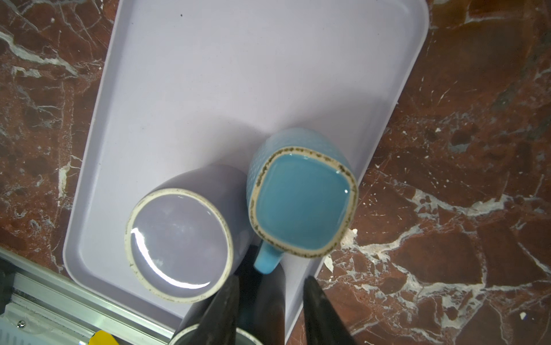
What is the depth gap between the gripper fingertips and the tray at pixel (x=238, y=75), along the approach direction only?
15.1 centimetres in the pointing direction.

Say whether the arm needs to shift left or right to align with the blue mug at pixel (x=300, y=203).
Hmm, right.

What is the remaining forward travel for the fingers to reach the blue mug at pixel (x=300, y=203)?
I'd say 1.7 centimetres.

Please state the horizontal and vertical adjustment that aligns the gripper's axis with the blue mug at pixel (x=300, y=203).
It's 1.7 centimetres right and 3.3 centimetres up in the gripper's frame.

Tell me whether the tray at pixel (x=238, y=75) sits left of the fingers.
yes

